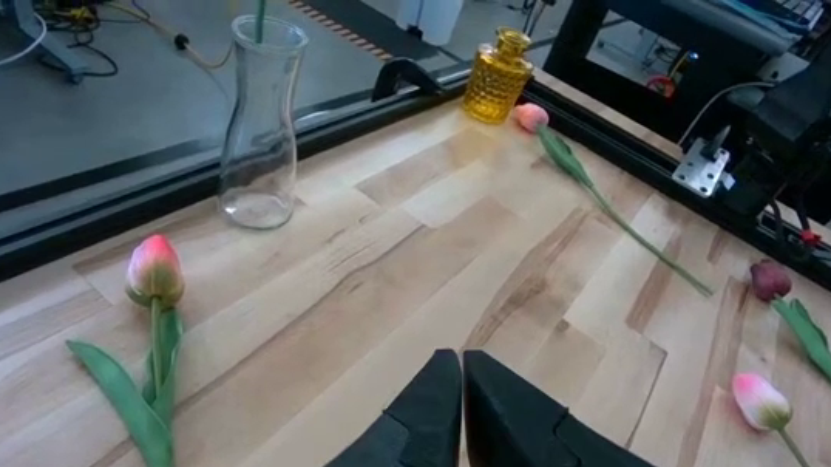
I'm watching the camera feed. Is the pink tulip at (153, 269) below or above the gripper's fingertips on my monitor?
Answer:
Above.
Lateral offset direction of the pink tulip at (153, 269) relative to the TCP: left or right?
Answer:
Left.
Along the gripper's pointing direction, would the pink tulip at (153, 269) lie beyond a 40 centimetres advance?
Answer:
No.
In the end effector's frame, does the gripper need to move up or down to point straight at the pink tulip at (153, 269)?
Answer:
Down.
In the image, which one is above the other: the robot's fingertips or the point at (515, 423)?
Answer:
The robot's fingertips.
